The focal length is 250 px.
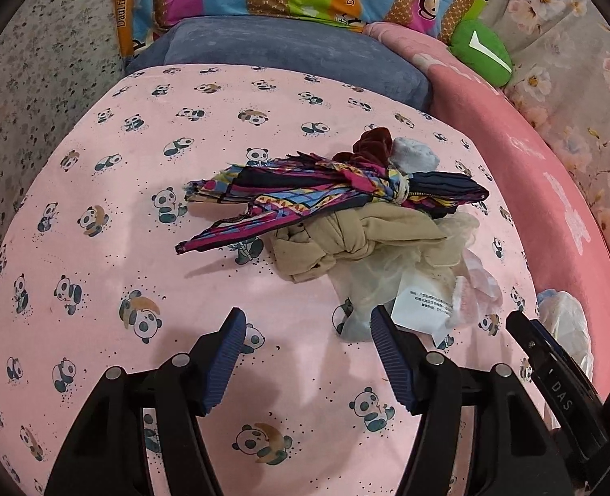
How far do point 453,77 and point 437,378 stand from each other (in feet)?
2.567

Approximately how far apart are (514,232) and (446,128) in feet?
0.744

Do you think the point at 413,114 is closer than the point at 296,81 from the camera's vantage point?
No

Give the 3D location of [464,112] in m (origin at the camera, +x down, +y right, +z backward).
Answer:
(-0.350, 0.412, -0.476)

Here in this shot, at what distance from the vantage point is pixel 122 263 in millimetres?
151

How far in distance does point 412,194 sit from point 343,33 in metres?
0.844

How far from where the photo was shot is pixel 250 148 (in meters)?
0.226

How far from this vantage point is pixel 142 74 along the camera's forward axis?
0.281 meters

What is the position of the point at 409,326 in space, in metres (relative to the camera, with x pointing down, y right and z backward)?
(0.054, 0.072, -0.156)

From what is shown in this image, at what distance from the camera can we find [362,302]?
15.9 centimetres

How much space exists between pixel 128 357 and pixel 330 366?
13.8 centimetres

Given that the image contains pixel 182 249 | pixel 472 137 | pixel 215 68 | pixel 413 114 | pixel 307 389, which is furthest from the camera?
pixel 472 137

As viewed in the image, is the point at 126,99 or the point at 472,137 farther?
the point at 472,137

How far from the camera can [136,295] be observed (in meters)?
0.144

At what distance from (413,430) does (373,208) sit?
6.60 inches

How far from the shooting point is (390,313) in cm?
16.3

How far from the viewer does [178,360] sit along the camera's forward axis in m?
0.073

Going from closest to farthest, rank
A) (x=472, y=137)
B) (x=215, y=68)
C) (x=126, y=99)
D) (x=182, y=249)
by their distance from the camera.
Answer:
(x=182, y=249) → (x=126, y=99) → (x=215, y=68) → (x=472, y=137)

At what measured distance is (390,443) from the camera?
0.431ft

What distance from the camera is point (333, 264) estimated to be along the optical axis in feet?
0.555

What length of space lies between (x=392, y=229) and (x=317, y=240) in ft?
0.159

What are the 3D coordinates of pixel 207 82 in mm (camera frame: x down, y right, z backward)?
(-235, -140, -280)

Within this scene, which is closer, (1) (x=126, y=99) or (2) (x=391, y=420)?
(2) (x=391, y=420)
